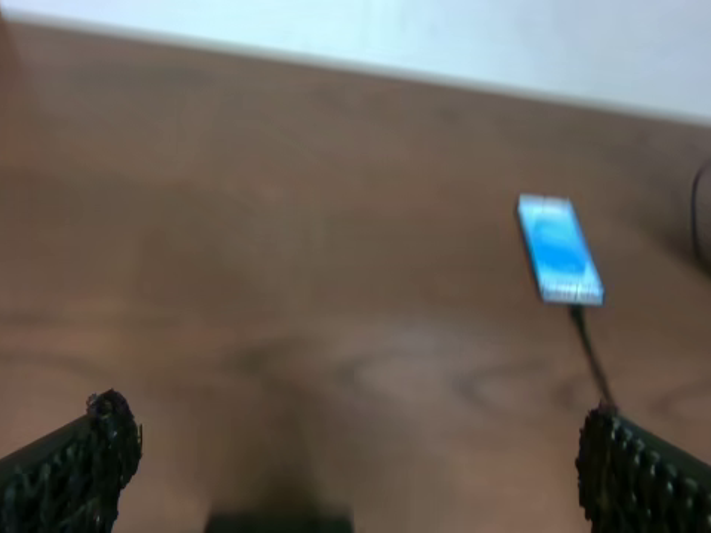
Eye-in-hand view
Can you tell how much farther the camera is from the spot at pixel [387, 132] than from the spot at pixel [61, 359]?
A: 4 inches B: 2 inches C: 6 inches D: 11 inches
D
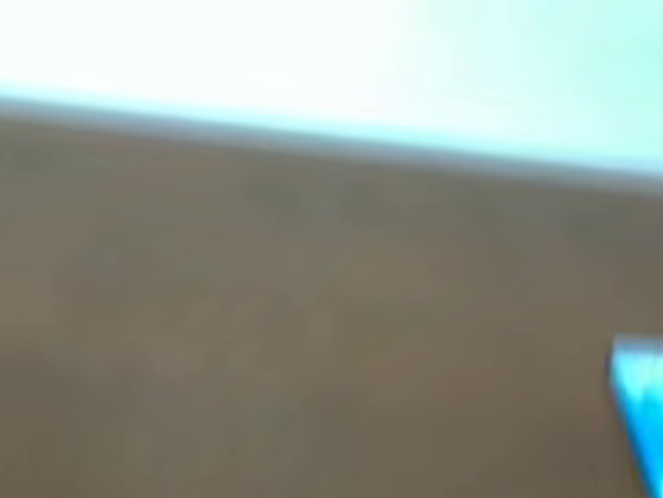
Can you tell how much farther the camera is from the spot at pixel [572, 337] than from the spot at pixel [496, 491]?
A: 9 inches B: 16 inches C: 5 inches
C
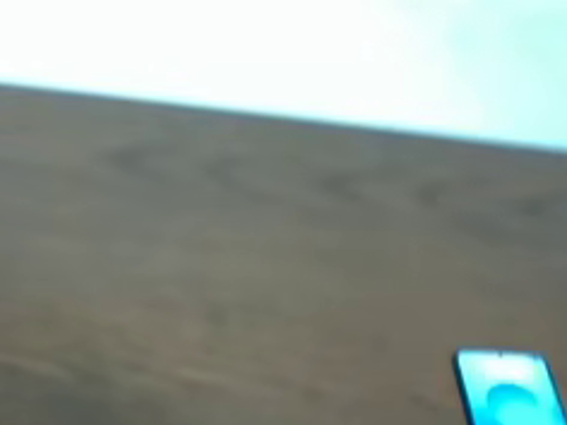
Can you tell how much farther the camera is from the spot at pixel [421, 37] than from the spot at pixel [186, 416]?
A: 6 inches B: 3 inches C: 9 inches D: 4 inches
C
